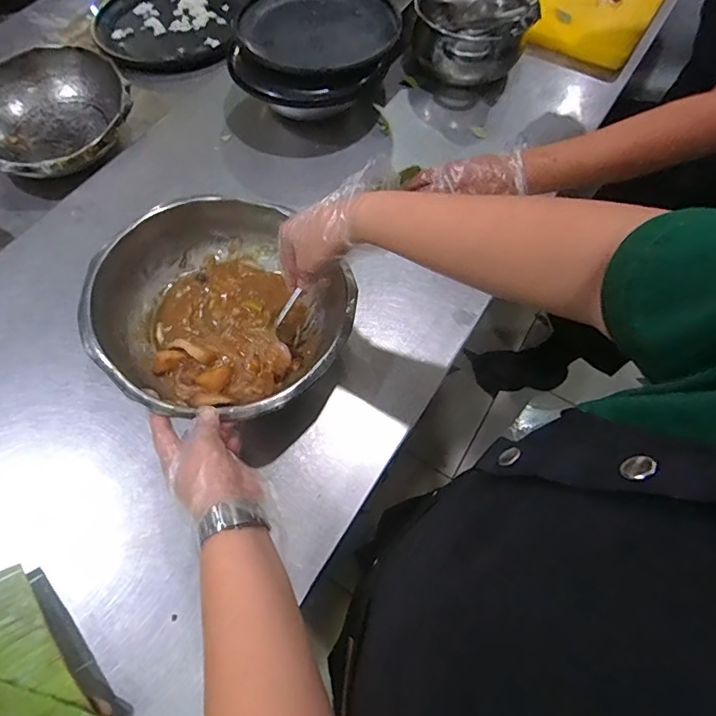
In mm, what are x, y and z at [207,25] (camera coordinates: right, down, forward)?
(-342, -755, 1053)

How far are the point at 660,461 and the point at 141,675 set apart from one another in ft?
1.540

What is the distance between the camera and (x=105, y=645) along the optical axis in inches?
17.73

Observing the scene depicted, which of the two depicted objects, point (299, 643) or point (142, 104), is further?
point (142, 104)

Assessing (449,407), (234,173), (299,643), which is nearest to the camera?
(299,643)

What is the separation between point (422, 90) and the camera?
852 mm

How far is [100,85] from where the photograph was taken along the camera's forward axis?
86.5cm

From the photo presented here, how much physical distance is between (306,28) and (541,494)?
813mm

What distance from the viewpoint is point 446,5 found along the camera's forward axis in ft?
2.997

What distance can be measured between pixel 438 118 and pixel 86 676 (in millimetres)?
917

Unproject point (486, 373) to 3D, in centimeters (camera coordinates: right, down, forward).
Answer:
(41.3, 5.0, 166.7)

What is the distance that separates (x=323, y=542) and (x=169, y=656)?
0.179 metres

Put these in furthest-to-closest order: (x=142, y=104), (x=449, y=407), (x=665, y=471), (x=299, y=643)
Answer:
(x=449, y=407)
(x=142, y=104)
(x=299, y=643)
(x=665, y=471)

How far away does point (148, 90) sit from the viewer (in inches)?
35.73

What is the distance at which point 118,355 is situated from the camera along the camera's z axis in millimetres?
512

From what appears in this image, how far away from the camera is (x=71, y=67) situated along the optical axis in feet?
2.784

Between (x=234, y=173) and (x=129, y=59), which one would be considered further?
(x=129, y=59)

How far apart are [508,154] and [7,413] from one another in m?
0.696

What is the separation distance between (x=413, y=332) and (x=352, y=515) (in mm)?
237

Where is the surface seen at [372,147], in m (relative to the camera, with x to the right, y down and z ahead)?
(0.019, -0.337, 0.778)

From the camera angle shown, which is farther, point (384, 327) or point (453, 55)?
point (453, 55)

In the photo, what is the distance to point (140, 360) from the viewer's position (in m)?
0.531

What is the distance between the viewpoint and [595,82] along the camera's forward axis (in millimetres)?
896
